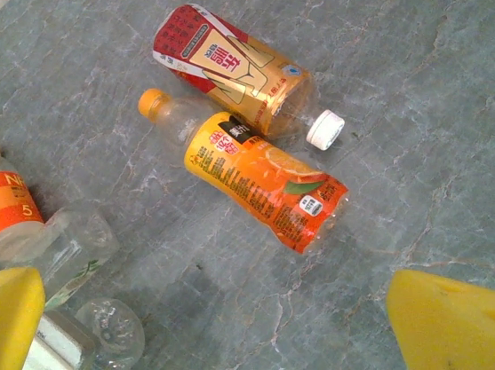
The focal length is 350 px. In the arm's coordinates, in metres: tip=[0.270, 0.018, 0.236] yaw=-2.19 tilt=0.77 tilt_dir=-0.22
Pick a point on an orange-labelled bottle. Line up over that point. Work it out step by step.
Orange-labelled bottle: at (259, 179)
Going straight down, the gripper lands at: (307, 254)
Offset right in the picture ~ -0.024 m
Offset up in the picture ~ 0.056 m
Picture right, in the arm's axes = (cos(yaw), sin(yaw)) = (cos(-2.19), sin(-2.19)) = (-0.580, -0.814)
Picture up, in the arm's axes = (-sin(yaw), cos(yaw)) = (0.814, -0.580)
Move = offset right * picture right + offset up * picture up = -0.024 * (-0.580, -0.814) + 0.056 * (0.814, -0.580) = (0.060, -0.013) m
Target = tip + move = (0.270, 0.018) + (0.060, -0.013) = (0.330, 0.005) m
Length of the move = sqrt(0.060**2 + (-0.013)**2) = 0.061 m
Lined up already (within 0.02 m)? 0.061 >= 0.02, so no
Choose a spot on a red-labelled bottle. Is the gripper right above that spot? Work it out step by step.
Red-labelled bottle: at (233, 68)
Going straight down, the gripper lands at: (307, 254)
Offset right in the picture ~ -0.042 m
Offset up in the picture ~ 0.149 m
Picture right, in the arm's axes = (cos(yaw), sin(yaw)) = (cos(-2.19), sin(-2.19)) = (-0.580, -0.814)
Picture up, in the arm's axes = (-sin(yaw), cos(yaw)) = (0.814, -0.580)
Move = offset right * picture right + offset up * picture up = -0.042 * (-0.580, -0.814) + 0.149 * (0.814, -0.580) = (0.146, -0.052) m
Target = tip + move = (0.270, 0.018) + (0.146, -0.052) = (0.416, -0.034) m
Length of the move = sqrt(0.146**2 + (-0.052)**2) = 0.155 m
Lined up (within 0.02 m)? 0.155 >= 0.02, so no
